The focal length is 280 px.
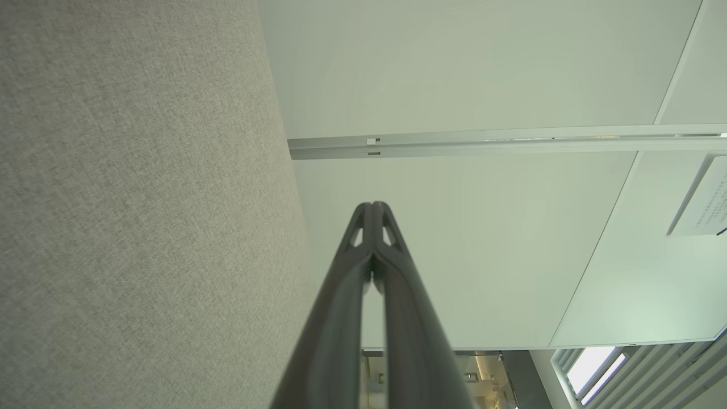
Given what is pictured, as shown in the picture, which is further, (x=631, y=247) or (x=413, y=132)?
(x=631, y=247)

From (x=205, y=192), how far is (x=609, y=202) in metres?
1.013

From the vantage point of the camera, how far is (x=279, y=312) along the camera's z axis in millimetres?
350

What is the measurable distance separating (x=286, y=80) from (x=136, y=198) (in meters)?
0.594

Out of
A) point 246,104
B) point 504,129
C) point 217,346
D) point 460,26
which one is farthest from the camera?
point 504,129

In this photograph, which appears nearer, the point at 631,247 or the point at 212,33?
the point at 212,33

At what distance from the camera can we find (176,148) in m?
0.187

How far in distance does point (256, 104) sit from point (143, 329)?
235 millimetres

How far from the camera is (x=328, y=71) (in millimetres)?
662

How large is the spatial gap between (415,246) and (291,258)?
59.0cm

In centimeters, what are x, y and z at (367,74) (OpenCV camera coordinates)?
(1.0, -28.9, 66.1)

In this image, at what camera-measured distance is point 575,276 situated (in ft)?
3.026

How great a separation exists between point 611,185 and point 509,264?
37.2cm

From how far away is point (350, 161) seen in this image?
790 millimetres

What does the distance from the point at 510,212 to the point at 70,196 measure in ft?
2.979

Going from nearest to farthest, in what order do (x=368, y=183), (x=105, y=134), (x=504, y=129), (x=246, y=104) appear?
(x=105, y=134) < (x=246, y=104) < (x=504, y=129) < (x=368, y=183)

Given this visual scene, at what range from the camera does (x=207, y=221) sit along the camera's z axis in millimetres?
218

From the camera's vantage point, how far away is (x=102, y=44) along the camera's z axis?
137mm

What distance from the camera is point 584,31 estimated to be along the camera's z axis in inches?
22.94

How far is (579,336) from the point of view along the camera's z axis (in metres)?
1.069

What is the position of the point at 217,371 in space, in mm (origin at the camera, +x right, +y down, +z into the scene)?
(-123, 149, 225)

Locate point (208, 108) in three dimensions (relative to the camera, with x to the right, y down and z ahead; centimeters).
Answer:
(-12.6, -7.1, 22.3)

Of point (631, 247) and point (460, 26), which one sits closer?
point (460, 26)
